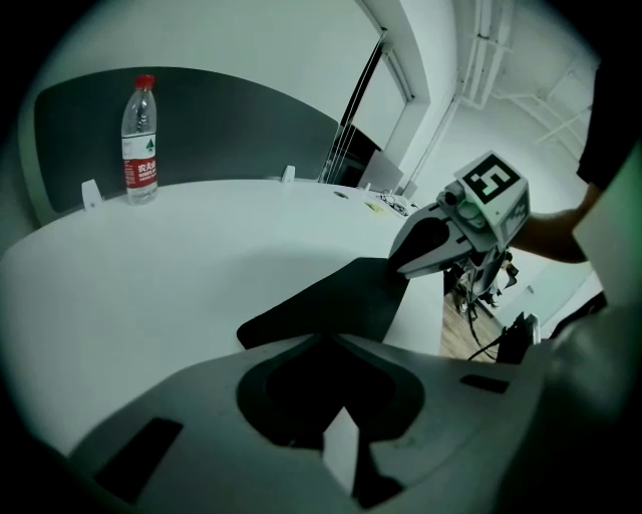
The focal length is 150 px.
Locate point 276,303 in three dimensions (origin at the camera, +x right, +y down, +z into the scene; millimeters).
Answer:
(-51, 50, 158)

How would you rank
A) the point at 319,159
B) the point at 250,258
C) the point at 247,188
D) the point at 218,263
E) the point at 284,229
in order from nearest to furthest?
the point at 218,263, the point at 250,258, the point at 284,229, the point at 247,188, the point at 319,159

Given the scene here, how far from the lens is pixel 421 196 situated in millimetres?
2039

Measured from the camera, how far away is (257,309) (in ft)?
0.473

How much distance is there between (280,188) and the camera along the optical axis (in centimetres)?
41.7

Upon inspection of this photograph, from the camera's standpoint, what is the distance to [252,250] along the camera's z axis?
7.95 inches

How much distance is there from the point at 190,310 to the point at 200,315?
12mm

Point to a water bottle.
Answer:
[139, 140]

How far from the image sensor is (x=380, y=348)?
81mm

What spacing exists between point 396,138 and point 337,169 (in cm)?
78.6

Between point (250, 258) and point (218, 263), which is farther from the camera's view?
point (250, 258)

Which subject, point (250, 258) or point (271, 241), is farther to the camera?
point (271, 241)

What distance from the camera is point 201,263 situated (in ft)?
0.505

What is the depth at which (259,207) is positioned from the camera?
11.65 inches

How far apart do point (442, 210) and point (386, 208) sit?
64.6 centimetres

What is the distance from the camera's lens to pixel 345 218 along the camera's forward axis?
41.1 centimetres

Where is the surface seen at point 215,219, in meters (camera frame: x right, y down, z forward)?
(-0.183, -0.066, 0.220)

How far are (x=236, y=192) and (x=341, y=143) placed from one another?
92.6 centimetres
